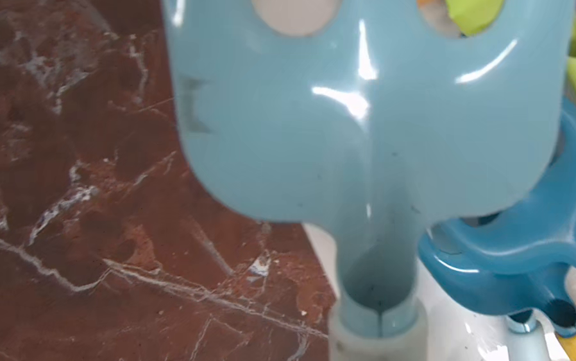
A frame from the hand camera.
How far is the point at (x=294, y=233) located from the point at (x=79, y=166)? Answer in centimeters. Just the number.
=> 12.5
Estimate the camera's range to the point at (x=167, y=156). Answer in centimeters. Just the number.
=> 24.9
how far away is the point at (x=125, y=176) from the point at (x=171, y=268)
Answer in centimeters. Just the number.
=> 5.3
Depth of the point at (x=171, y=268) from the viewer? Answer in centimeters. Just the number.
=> 26.0
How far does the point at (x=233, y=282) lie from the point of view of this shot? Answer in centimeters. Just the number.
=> 24.9
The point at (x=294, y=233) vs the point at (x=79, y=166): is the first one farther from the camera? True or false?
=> false
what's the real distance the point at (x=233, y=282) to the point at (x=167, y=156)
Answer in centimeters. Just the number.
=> 7.3
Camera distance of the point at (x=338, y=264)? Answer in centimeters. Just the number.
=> 7.1
